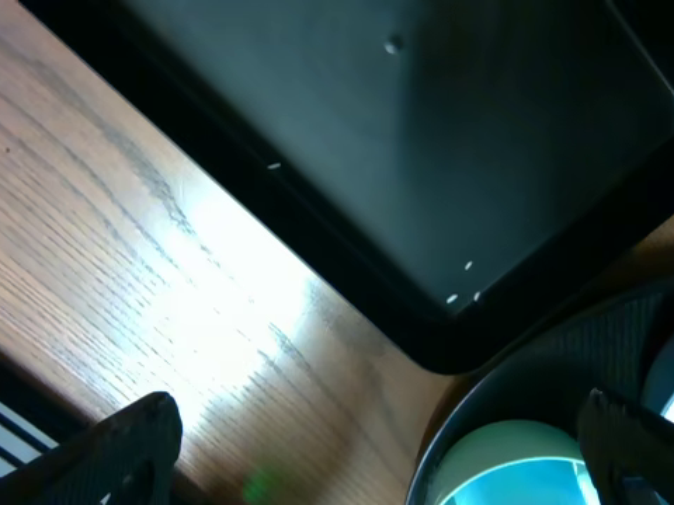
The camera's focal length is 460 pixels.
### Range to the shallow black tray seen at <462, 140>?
22.4 centimetres.

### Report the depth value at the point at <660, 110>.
20.9 centimetres.

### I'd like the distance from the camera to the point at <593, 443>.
8.6 centimetres.

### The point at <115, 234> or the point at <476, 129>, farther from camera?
The point at <115, 234>.

